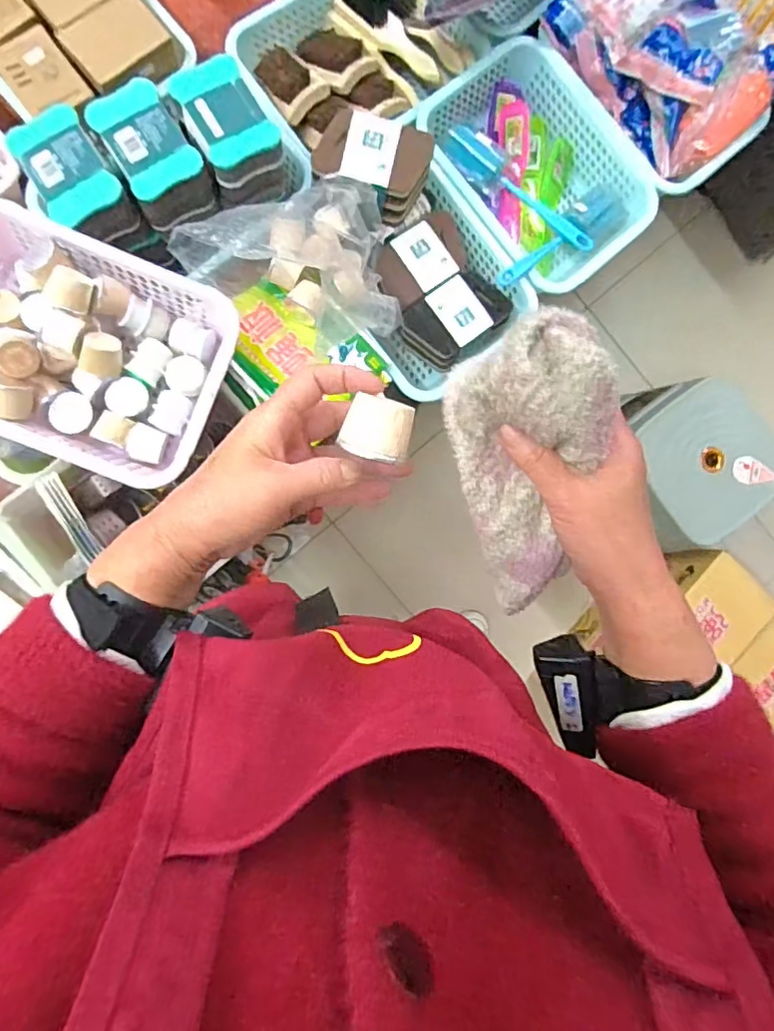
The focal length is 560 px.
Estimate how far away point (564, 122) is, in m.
0.73
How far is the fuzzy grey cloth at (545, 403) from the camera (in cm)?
33.9
